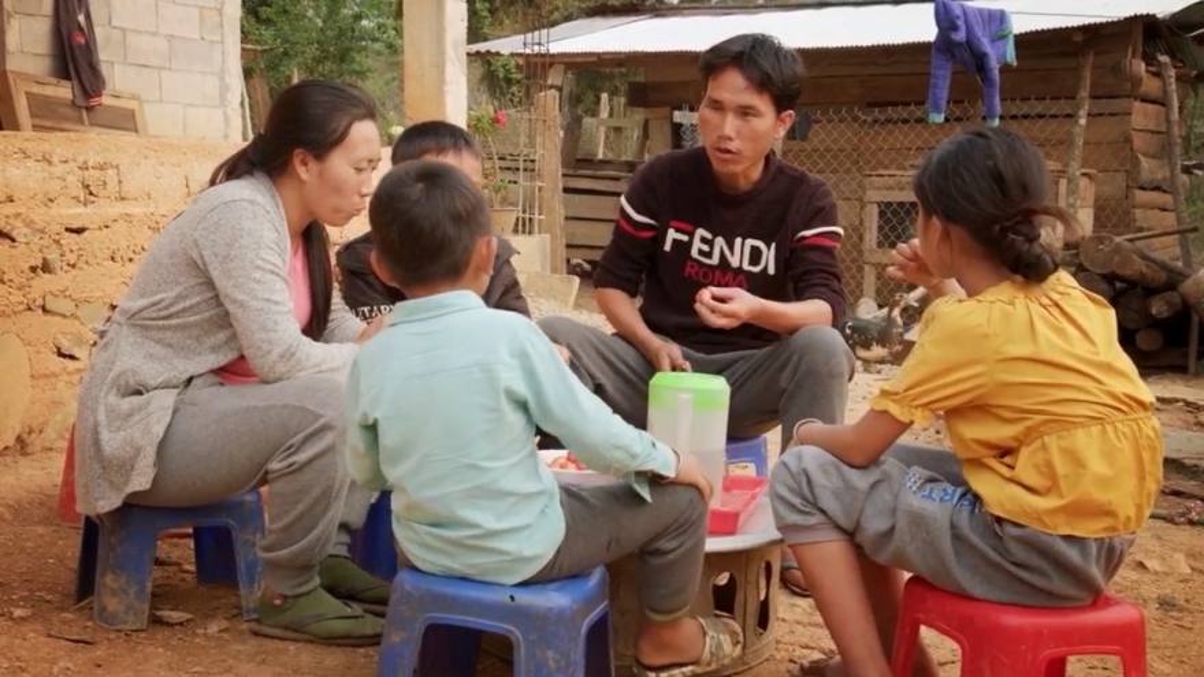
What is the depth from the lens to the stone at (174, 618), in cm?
303.9
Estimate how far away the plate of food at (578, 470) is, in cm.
279.1
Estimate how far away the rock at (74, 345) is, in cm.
477.7
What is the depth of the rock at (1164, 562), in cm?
384.0
